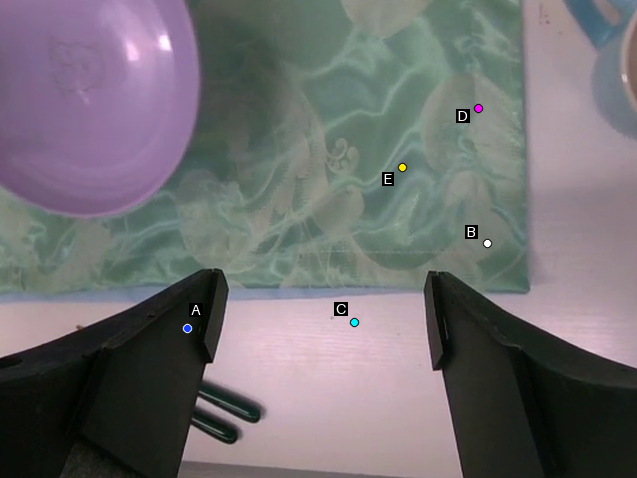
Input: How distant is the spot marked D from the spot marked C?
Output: My estimate is 18.0 cm.
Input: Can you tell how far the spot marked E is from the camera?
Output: Depth: 32.3 cm.
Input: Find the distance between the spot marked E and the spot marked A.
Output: Estimated: 23.0 cm.
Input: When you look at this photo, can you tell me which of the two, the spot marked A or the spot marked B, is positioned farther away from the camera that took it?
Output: Farther: the spot marked B
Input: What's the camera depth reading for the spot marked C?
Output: Depth: 36.2 cm.
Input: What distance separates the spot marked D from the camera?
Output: 30.0 cm, roughly.
